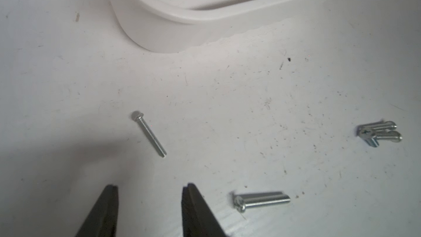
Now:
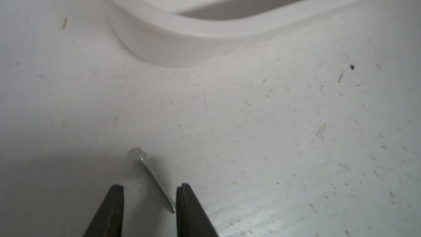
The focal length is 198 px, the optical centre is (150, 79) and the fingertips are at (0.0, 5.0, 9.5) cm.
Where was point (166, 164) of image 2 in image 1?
[158, 123]
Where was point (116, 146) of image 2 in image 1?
[119, 110]
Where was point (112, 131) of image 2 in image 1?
[116, 99]
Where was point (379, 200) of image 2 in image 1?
[306, 150]
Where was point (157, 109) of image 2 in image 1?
[151, 83]
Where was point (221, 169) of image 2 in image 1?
[198, 128]
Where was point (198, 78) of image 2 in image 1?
[181, 63]
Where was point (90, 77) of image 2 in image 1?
[99, 58]
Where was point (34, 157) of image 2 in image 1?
[55, 117]
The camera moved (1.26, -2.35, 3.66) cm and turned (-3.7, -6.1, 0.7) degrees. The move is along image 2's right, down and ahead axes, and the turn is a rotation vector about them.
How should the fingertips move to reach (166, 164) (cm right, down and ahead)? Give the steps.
In image 1: (158, 123)
Lens distortion: small
Corrected for the turn = (158, 123) rotated by (3.7, 6.1, -0.7) degrees = (180, 110)
Shift in y = 110 - 164 = -54 px
Pixels from centre = 110 - 79 = 31 px
Depth = (focal length · move down - pixels from centre · move ahead) / shift = (198 · (-2.35) - 31 · 3.66) / (-54) = (-465.3 - 113.46) / (-54) = -578.76 / (-54) = 10.7 cm
Right of the camera ≈ 0.8 cm
Down from the camera ≈ 4.3 cm
Offset = (right, down, depth) - fingertips = (0.8, 4.3, 10.7) - (0.0, 5.0, 9.5) = (0.8, -0.7, 1.2) cm
Between the fingers? maybe
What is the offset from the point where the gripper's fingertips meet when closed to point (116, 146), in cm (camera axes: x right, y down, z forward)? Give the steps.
In image 1: (119, 110)
Lens distortion: small
Corrected for the turn = (119, 110) rotated by (3.7, 6.1, -0.7) degrees = (141, 97)
Shift in y = 97 - 146 = -49 px
Pixels from centre = 97 - 79 = 18 px
Depth = (focal length · move down - pixels from centre · move ahead) / shift = (198 · (-2.35) - 18 · 3.66) / (-49) = (-465.3 - 65.88) / (-49) = -531.18 / (-49) = 10.8 cm
Right of the camera ≈ -1.9 cm
Down from the camera ≈ 3.4 cm
Offset = (right, down, depth) - fingertips = (-1.9, 3.4, 10.8) - (0.0, 5.0, 9.5) = (-1.9, -1.6, 1.3) cm
Between the fingers? no
